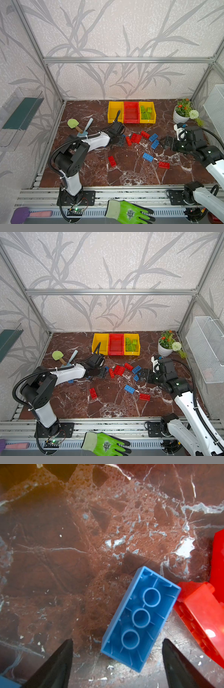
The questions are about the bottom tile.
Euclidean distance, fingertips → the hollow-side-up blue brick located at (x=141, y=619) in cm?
2.7
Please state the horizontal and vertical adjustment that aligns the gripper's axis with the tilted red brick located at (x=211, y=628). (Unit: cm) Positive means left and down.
[-6.3, -1.9]
